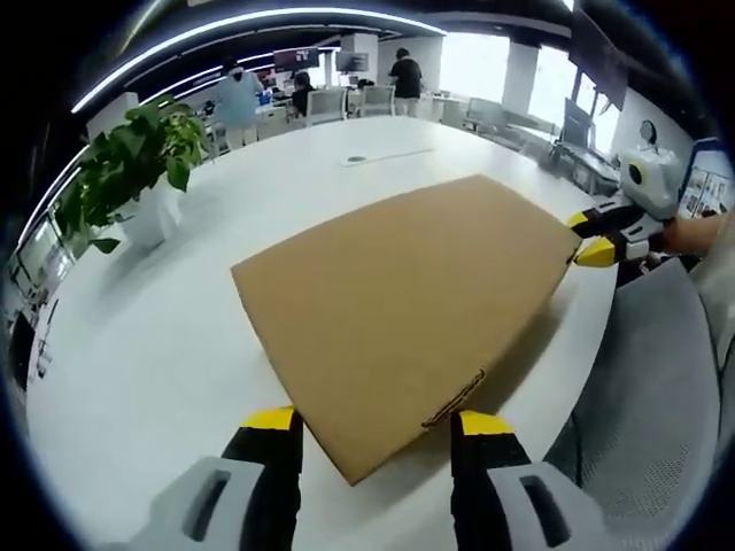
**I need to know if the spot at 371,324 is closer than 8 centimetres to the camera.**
No.

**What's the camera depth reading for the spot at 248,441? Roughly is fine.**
Looks like 7 centimetres.

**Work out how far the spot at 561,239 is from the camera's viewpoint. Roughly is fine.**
Depth: 18 centimetres.

